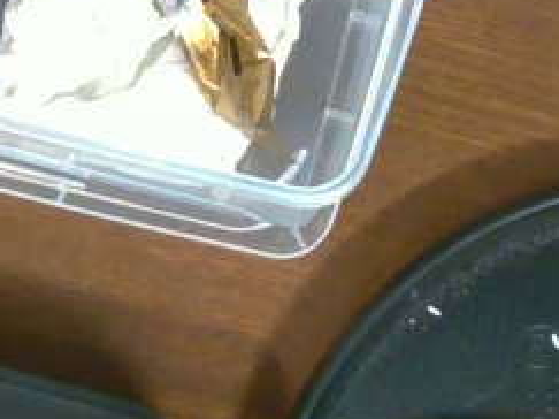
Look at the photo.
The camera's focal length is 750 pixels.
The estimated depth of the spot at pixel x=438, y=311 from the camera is 31.7 centimetres.
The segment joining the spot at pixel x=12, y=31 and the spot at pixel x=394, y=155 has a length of 17.1 centimetres.
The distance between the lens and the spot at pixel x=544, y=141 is 33.9 centimetres.
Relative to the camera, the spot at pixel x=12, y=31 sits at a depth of 31.7 centimetres.
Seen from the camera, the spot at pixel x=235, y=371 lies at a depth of 31.3 centimetres.
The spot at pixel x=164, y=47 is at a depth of 31.9 centimetres.
